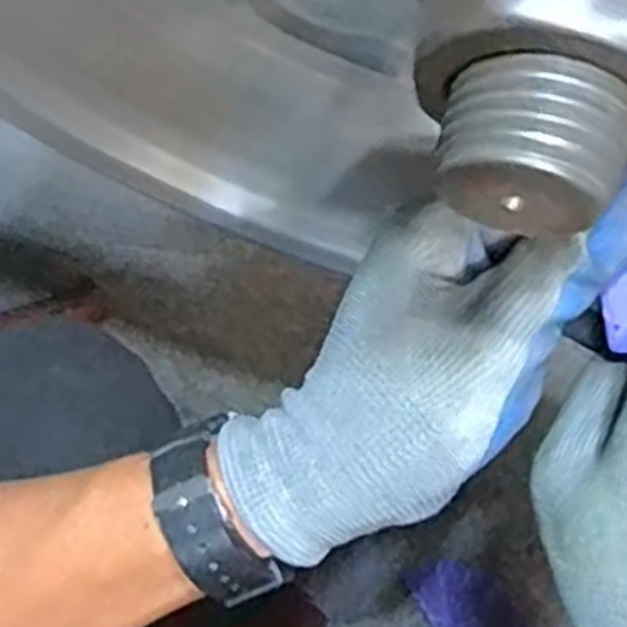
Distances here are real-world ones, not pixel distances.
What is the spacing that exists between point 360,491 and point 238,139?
207mm

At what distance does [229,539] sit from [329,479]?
0.136 feet

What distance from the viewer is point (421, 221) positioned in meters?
0.30

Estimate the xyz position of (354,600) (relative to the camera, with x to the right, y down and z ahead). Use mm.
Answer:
(34, 242, 819)

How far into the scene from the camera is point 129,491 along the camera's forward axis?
1.038ft

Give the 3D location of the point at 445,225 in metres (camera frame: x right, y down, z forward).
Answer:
(0.040, -0.027, 0.296)

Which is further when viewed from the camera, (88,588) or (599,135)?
(88,588)

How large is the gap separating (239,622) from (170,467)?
51.0 centimetres

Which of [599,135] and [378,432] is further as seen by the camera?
[378,432]

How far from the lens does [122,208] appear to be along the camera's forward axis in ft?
2.92

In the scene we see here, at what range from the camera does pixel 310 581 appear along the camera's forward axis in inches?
32.47

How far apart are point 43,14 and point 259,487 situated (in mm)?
220

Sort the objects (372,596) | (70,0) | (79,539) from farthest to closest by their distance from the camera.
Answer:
(372,596) → (70,0) → (79,539)

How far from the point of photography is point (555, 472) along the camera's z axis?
0.32 meters

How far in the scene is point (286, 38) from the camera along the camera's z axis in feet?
1.44

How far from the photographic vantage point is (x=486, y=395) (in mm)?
278

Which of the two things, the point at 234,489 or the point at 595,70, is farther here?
the point at 234,489

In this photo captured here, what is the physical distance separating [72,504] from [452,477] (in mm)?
127

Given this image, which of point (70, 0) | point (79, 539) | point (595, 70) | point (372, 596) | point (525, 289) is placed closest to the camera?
point (595, 70)

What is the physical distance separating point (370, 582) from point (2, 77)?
1.877 feet

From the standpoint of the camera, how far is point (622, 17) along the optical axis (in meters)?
0.18

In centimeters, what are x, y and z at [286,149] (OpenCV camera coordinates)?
(-1.3, -7.7, 44.8)

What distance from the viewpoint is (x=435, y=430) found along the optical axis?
0.924 ft
